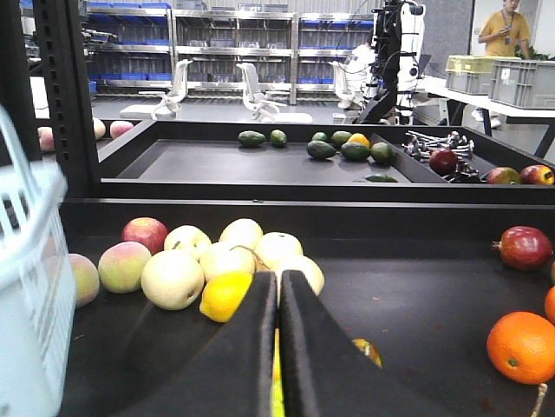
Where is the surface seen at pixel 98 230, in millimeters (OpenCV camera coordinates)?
(-343, 68, 833)

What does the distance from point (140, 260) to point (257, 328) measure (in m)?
0.60

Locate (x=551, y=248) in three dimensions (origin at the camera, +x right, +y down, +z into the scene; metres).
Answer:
(0.459, 0.089, 0.717)

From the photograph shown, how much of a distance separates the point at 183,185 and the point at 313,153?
0.58 meters

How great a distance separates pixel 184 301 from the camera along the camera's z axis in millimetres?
601

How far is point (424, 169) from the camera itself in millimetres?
1114

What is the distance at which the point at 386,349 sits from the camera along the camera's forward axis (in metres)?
0.54

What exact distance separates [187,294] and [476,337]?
0.39 meters

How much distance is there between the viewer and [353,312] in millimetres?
617

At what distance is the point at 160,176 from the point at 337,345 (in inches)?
44.37

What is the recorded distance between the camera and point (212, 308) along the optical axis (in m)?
0.56

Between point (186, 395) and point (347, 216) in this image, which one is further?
point (347, 216)

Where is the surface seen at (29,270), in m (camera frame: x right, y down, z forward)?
(-0.188, 0.057, 0.330)

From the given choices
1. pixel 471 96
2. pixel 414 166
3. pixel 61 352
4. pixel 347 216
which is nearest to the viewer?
pixel 61 352

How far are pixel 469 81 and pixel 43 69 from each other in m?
2.51

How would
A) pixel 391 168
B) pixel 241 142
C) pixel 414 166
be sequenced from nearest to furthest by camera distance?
1. pixel 414 166
2. pixel 391 168
3. pixel 241 142

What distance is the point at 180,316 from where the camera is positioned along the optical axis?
0.60 m

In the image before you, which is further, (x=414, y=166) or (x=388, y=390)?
(x=414, y=166)

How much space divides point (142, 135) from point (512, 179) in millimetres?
1074

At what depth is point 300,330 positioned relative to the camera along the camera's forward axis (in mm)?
84

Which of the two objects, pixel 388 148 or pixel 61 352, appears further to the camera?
pixel 388 148

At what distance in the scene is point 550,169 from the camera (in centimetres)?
106.8

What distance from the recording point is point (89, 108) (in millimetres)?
855
